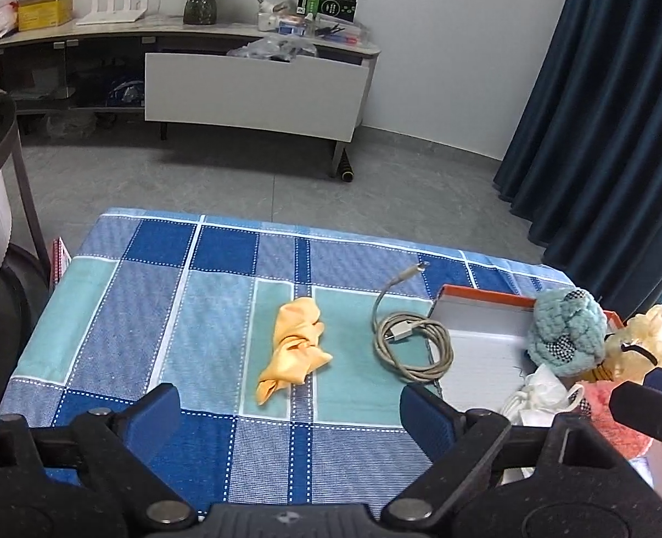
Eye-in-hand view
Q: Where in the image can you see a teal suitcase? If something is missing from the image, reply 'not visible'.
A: not visible
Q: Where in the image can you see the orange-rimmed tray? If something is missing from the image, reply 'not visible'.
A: (480, 300)
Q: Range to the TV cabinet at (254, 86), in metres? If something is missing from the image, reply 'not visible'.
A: Approximately 0.959 meters
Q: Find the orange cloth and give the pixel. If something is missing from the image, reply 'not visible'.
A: (294, 347)
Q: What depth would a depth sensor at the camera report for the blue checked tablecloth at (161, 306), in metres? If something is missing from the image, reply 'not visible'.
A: Approximately 0.285 meters
